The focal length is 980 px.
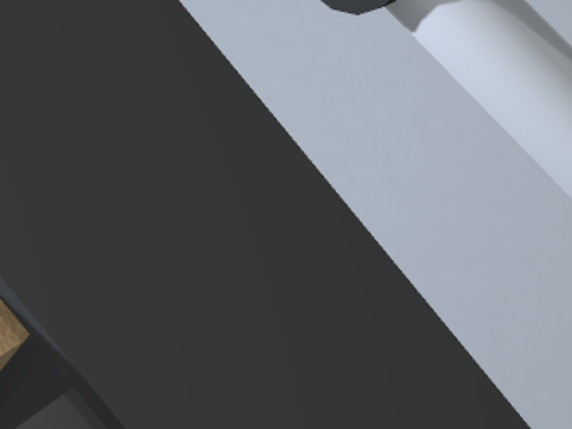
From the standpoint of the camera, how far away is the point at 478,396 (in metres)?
0.717

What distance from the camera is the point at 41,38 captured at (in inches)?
26.67

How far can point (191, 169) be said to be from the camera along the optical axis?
0.686 meters

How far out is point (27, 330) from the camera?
58.3cm

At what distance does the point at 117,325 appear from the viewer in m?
0.597

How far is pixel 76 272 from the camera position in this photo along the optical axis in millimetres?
601

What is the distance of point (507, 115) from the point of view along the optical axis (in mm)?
660

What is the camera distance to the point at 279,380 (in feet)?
2.083
